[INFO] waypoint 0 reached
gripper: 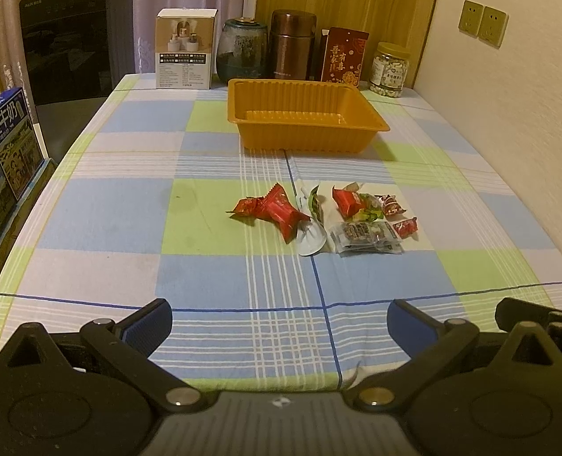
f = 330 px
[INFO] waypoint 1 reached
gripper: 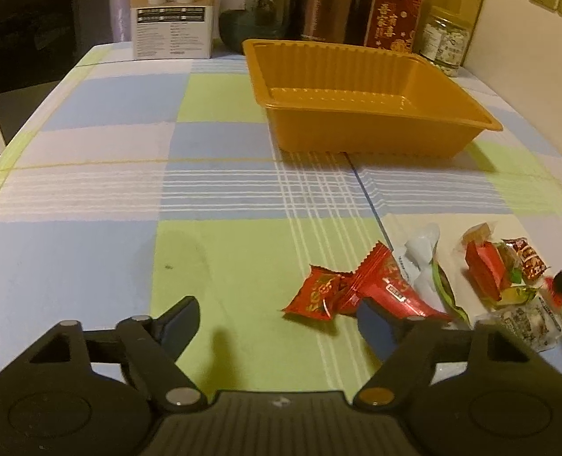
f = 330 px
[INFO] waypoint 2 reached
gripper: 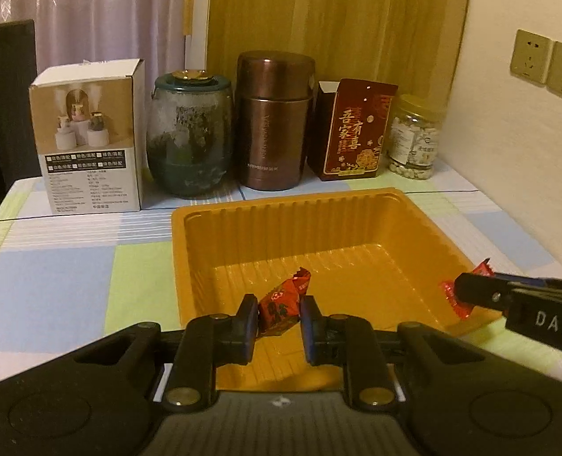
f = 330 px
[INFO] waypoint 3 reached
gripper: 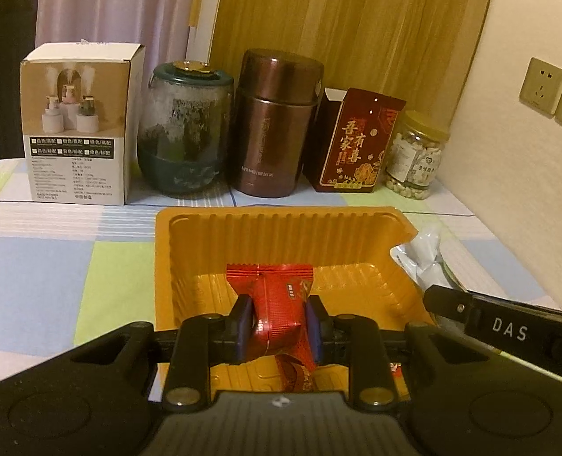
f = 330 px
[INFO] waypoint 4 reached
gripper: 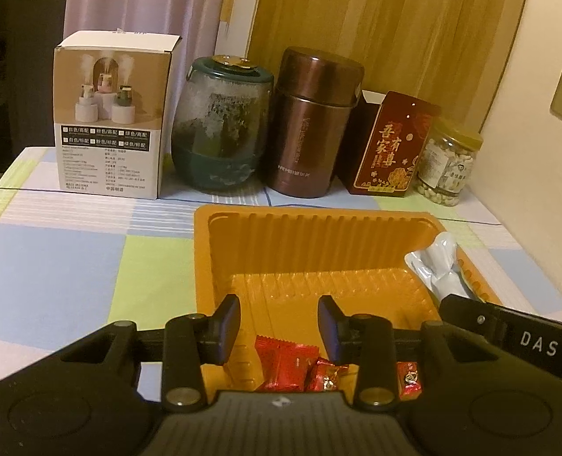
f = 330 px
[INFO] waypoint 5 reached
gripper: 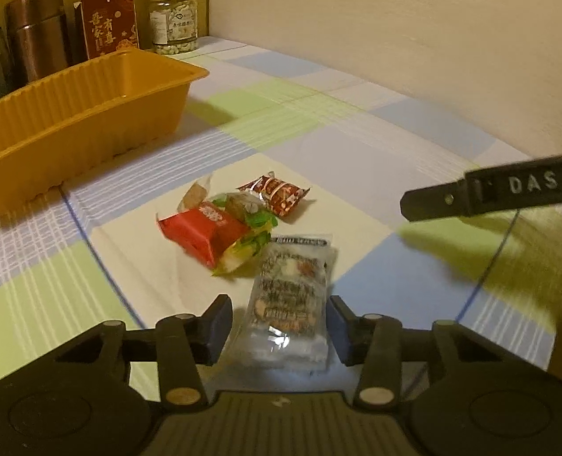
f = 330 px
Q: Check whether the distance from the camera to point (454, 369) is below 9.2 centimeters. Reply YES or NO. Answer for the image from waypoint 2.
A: YES
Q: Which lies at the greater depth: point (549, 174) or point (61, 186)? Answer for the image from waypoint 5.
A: Point (61, 186)
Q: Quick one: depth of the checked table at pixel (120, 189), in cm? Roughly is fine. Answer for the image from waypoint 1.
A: 26 centimeters
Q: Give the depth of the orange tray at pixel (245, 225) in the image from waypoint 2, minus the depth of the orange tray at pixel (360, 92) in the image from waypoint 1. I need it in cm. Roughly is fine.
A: -10 centimeters
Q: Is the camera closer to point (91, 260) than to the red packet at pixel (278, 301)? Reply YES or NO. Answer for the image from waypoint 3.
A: NO
